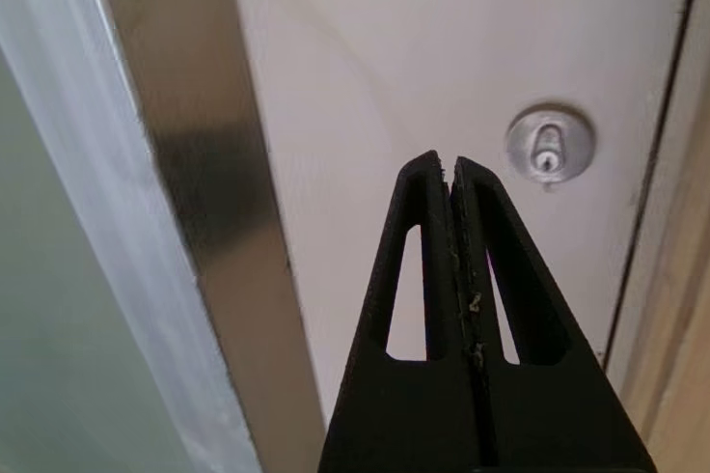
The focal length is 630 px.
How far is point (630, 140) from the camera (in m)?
0.341
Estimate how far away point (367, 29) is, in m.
0.351
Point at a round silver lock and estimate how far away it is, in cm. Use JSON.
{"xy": [552, 141], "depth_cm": 35.4}
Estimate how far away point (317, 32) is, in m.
0.363
